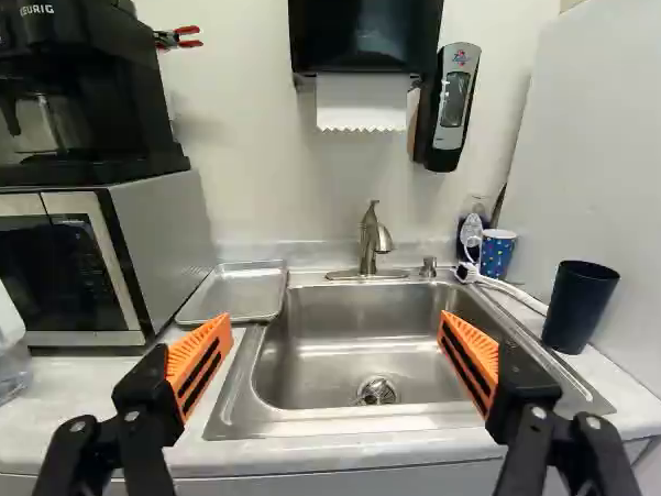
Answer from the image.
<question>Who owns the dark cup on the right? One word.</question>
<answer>Unknown</answer>
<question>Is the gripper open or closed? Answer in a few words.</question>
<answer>It's open</answer>
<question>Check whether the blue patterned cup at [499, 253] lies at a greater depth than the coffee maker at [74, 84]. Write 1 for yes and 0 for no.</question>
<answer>1</answer>
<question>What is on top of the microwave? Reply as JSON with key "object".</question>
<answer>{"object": "coffee maker"}</answer>
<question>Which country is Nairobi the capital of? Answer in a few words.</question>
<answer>Kenya</answer>
